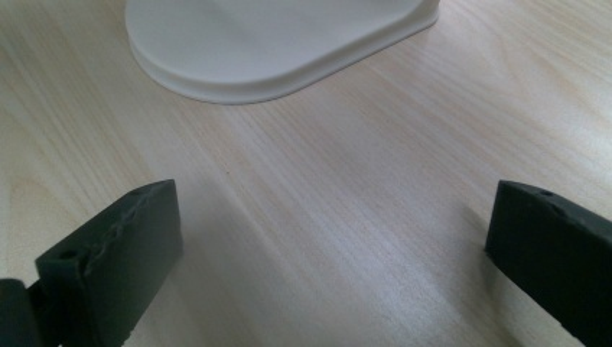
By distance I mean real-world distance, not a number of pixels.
The straight-line distance between point 313,288 and point 137,204 is fifty-four millimetres.
Measured from the camera, point 413,36 is one hundred forty-two millimetres away.
Measured from the camera, the farther of point 313,288 and point 70,117 is point 70,117.
Looking through the camera, point 137,204 is about seventy millimetres away.
Looking through the camera, point 176,119 is about one hundred twenty-three millimetres away.
Point 162,256 has a depth from the camera of seventy-nine millimetres.
The vector from point 541,70 to point 413,36 has a length of fifty-six millimetres.
